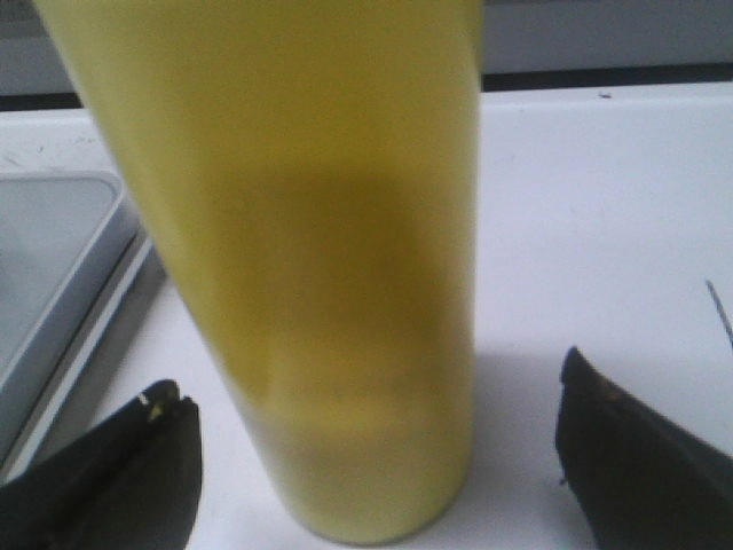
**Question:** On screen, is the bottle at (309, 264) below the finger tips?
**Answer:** No

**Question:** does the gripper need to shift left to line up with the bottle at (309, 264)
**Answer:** Yes

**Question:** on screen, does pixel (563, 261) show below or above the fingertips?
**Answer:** Above

